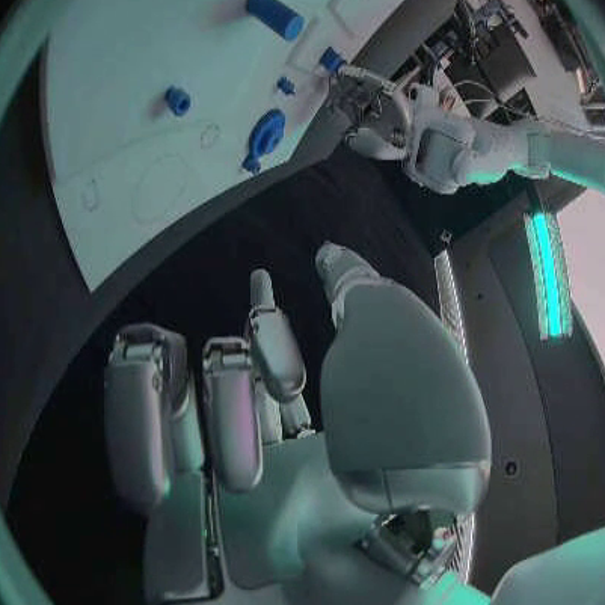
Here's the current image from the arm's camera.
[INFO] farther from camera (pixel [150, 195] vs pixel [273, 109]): Pixel [273, 109]
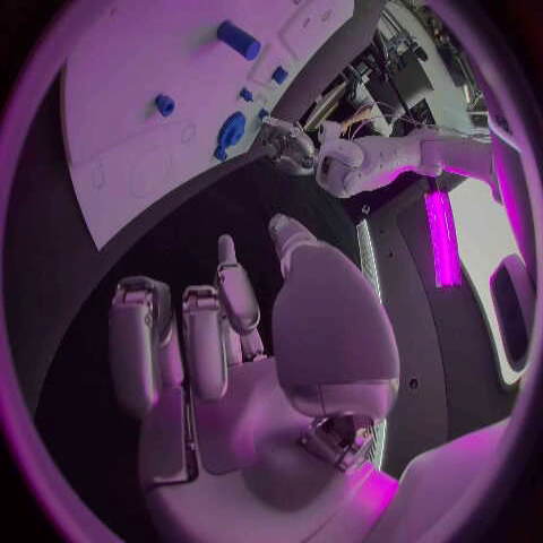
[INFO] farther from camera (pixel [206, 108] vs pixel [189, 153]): Pixel [189, 153]
